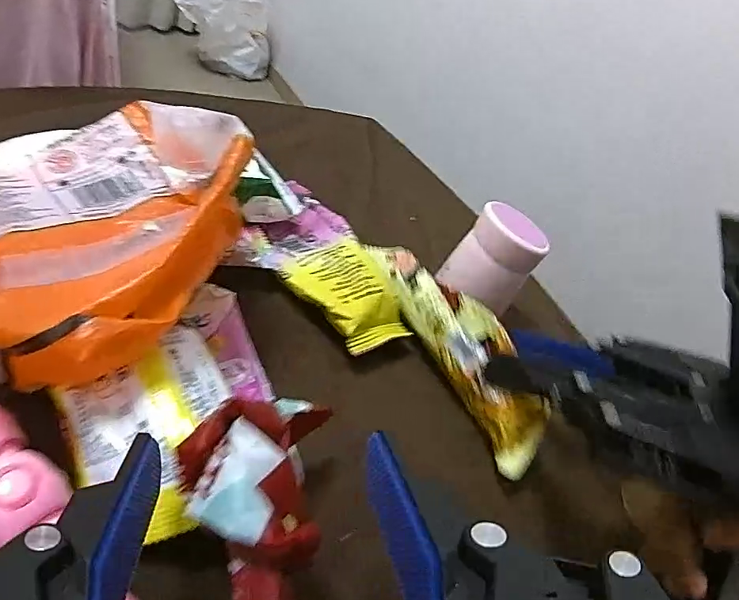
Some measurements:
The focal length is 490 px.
**Question:** Note to self: check how much farther point <146, 9> is from the camera than point <643, 317>.
**Answer:** 104.9 centimetres

**Question:** Note to self: check how much farther point <539, 99> is from the camera than point <93, 310>.
**Answer:** 67.2 centimetres

**Question:** Note to self: check how much farther point <424, 234> is from the camera than point <157, 182>.
**Answer:** 17.5 centimetres

**Question:** So how far away from us is point <437, 577> in this picture?
**Answer:** 6.8 centimetres

**Question:** Say how far point <93, 310> is from point <643, 317>.
**Answer:** 74.8 centimetres

